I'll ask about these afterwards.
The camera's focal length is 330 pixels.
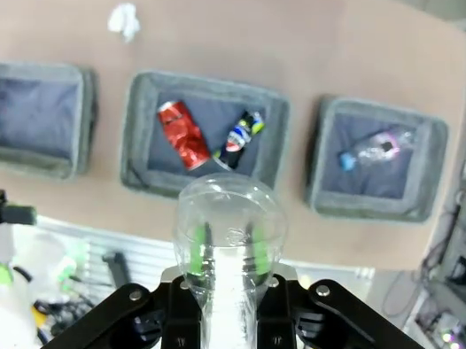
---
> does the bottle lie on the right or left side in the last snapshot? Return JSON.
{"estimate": "right"}
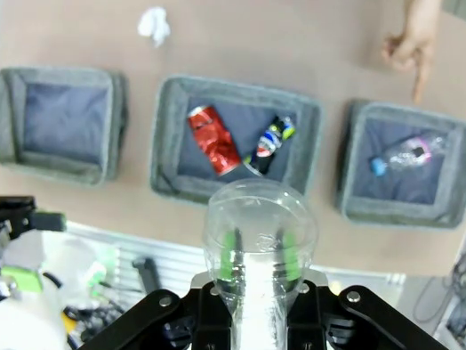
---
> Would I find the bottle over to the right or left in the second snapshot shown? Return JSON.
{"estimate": "right"}
